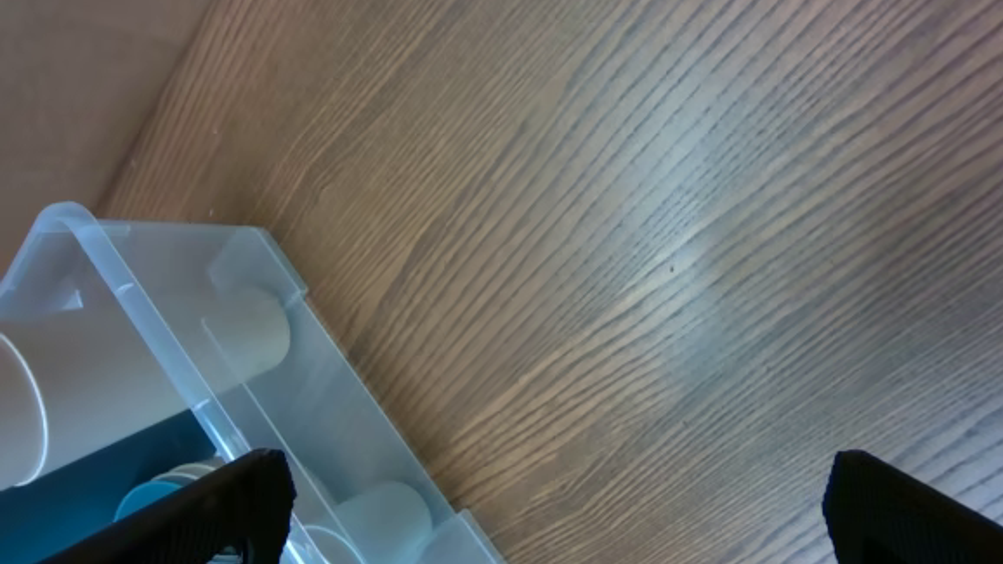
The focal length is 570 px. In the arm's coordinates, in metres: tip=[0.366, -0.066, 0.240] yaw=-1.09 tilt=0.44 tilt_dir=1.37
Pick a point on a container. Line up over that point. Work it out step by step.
Container: at (167, 299)
Going straight down, the gripper lands at: (700, 274)
Offset right in the image ≈ -0.287 m
Offset up in the image ≈ -0.015 m
Image right, in the arm's axes = (cos(yaw), sin(yaw)) = (cos(-1.09), sin(-1.09)) = (0.462, -0.887)
Image up, in the arm's axes = (-sin(yaw), cos(yaw)) = (0.887, 0.462)
Move = offset right × image right + offset up × image up = -0.287 × (0.462, -0.887) + (-0.015) × (0.887, 0.462) = (-0.146, 0.248) m
Target = tip + move = (0.366, -0.066) + (-0.146, 0.248) = (0.220, 0.182) m
Distance to move = √((-0.146)² + 0.248²) = 0.288 m
Lined up before the move (within 0.02 m)? 0.288 ≥ 0.02, so no
